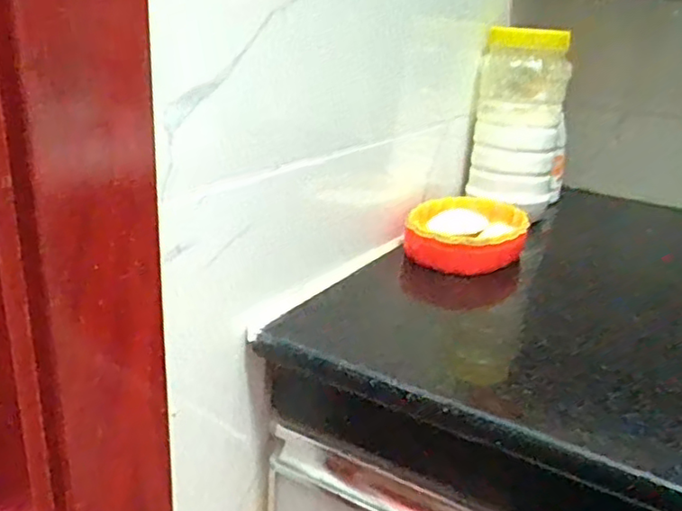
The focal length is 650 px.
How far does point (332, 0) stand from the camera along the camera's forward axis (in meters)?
0.695

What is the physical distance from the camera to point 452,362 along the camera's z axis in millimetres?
686

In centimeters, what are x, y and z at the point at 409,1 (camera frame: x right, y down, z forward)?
(6.8, -25.1, 64.4)

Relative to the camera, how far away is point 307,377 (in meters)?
0.388

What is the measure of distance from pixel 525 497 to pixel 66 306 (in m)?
0.243

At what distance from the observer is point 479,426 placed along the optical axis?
32.3 centimetres

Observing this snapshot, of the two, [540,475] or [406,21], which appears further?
[406,21]

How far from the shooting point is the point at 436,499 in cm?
38.1

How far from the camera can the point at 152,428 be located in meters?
0.325

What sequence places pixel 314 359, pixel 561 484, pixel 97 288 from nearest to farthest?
pixel 97 288 → pixel 561 484 → pixel 314 359

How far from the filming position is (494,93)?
1.953 ft

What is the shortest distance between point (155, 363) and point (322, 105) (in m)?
0.499

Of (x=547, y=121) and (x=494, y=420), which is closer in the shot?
(x=494, y=420)

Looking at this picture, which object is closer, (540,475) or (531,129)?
(540,475)

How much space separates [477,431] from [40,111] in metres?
0.242

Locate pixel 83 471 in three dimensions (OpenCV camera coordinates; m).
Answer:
(-0.116, 0.097, 0.293)

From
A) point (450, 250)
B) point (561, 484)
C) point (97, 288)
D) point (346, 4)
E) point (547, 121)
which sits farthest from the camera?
point (346, 4)

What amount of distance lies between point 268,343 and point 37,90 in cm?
19.9

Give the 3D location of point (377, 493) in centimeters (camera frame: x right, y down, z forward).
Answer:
(2.2, 14.8, 40.5)

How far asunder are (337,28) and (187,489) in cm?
49.4

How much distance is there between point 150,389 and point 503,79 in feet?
1.377

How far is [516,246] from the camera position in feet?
1.700

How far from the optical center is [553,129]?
599 millimetres
